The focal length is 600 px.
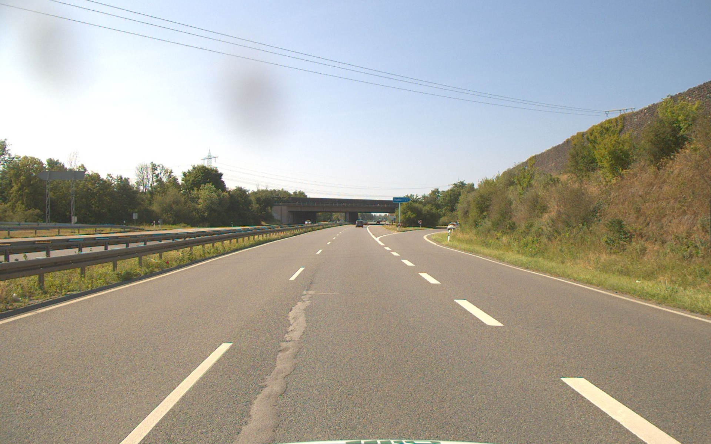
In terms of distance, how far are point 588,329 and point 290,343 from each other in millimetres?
4475

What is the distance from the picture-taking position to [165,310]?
10.1 m

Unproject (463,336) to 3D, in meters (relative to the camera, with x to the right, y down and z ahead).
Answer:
(1.38, 1.54, 8.15)

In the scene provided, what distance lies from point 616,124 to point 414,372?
3168 cm

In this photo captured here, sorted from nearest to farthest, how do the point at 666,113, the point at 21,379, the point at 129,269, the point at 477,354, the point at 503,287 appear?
the point at 21,379, the point at 477,354, the point at 503,287, the point at 129,269, the point at 666,113

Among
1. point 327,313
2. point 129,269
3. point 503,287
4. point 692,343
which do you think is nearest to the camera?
point 692,343

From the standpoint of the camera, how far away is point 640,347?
7.64 meters

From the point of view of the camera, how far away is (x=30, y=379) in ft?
18.0

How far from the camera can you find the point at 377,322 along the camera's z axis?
9.11 meters

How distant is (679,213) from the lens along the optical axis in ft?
68.0

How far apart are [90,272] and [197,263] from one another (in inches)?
237

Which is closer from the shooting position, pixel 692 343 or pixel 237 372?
pixel 237 372

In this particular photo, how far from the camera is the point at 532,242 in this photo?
31248 mm

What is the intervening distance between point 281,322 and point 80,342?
2.86 meters

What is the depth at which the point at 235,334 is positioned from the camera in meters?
8.03

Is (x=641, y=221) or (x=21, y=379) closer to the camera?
(x=21, y=379)

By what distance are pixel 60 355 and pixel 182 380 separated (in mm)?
1818

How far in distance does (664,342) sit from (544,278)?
32.4 feet

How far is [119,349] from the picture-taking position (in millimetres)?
6949

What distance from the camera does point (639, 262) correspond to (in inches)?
761

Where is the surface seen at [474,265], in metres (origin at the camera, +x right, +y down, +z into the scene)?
(4.25, 1.69, 22.45)

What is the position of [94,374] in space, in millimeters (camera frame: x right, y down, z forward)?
(-2606, 1457, 5842)

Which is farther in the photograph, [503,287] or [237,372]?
[503,287]
